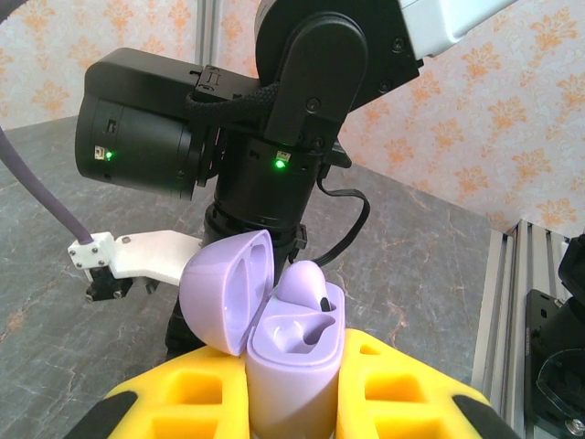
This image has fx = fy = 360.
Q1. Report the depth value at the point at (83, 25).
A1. About 58.3 centimetres.

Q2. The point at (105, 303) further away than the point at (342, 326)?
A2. yes

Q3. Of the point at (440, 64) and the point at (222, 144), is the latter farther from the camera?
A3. no

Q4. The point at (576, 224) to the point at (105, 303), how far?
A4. That's roughly 70.7 centimetres.

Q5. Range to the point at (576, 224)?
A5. I'd say 59.6 centimetres.

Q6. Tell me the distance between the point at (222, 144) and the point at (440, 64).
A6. 54.5 centimetres or so.

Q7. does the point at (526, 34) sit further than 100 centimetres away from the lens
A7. no

